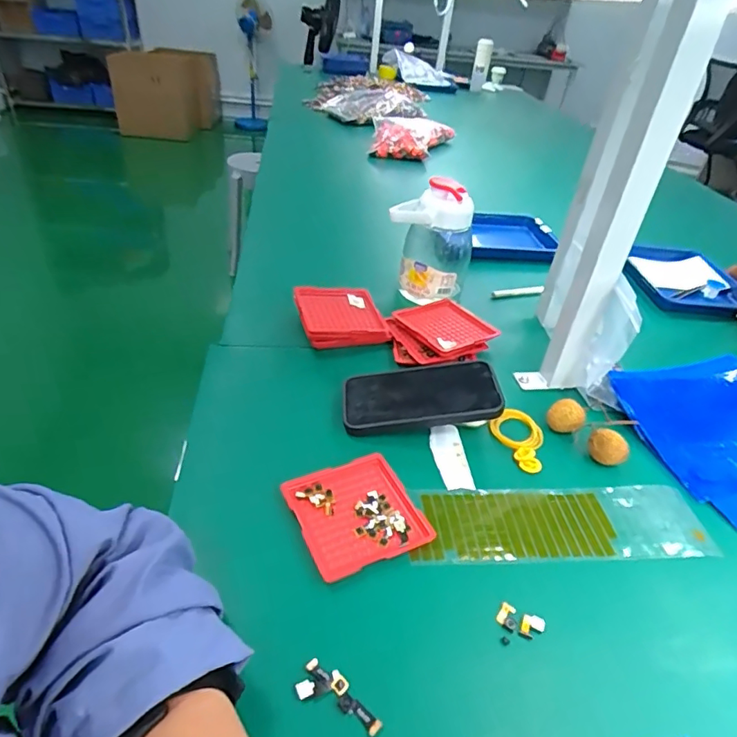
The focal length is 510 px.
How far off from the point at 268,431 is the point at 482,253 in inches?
19.64

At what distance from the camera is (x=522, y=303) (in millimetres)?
739

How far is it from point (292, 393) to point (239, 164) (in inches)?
68.26

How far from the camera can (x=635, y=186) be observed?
17.77 inches

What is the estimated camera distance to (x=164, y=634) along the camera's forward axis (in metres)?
0.27

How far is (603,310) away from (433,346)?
7.14 inches

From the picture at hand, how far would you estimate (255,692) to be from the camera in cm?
31.4

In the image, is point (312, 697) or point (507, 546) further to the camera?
point (507, 546)

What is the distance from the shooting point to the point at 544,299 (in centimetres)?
69.6

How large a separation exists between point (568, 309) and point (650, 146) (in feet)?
0.57

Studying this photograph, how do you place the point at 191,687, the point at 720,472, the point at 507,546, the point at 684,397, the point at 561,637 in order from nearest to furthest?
the point at 191,687 → the point at 561,637 → the point at 507,546 → the point at 720,472 → the point at 684,397

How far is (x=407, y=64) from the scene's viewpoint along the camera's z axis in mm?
2135

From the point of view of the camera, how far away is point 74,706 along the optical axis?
241mm

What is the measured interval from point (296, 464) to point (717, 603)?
14.07 inches

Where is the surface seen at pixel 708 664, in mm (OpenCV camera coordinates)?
(241, 209, 357)

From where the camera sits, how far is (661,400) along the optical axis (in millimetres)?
569

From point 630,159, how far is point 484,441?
29.4cm

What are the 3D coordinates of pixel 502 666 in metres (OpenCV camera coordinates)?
(0.092, 0.205, 0.347)

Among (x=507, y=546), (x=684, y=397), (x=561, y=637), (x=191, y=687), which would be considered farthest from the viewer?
(x=684, y=397)

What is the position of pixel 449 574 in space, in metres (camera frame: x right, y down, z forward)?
(0.063, 0.161, 0.395)

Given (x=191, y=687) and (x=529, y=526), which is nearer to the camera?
(x=191, y=687)

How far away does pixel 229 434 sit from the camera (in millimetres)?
474
